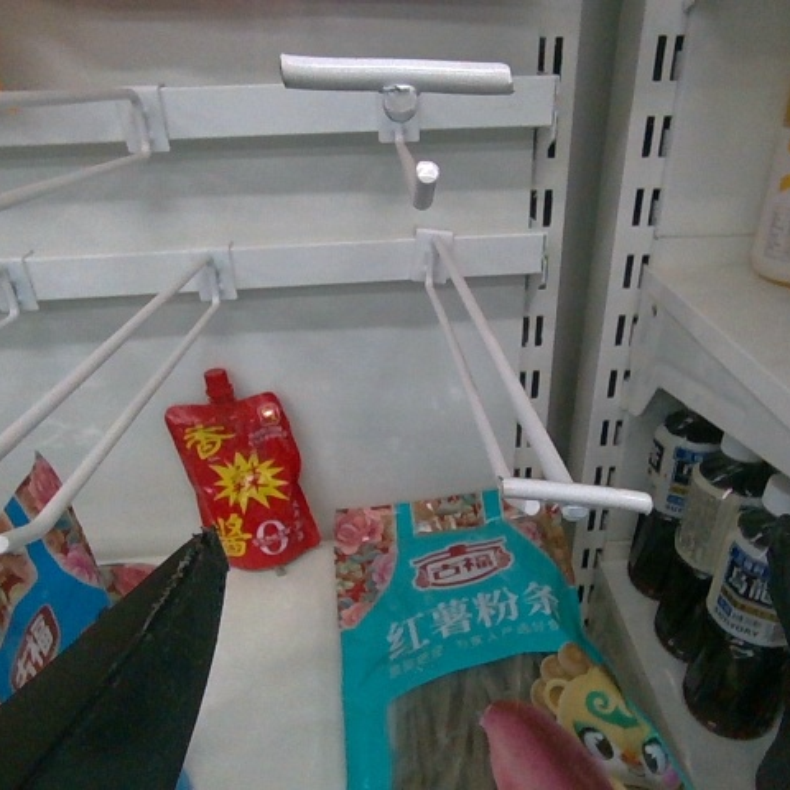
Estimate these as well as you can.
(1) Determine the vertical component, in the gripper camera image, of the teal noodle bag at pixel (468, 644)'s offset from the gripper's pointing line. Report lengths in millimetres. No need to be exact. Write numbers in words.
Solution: two hundred eighty-seven millimetres down
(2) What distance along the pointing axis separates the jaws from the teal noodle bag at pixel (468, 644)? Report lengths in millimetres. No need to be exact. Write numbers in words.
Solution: two hundred twenty-four millimetres
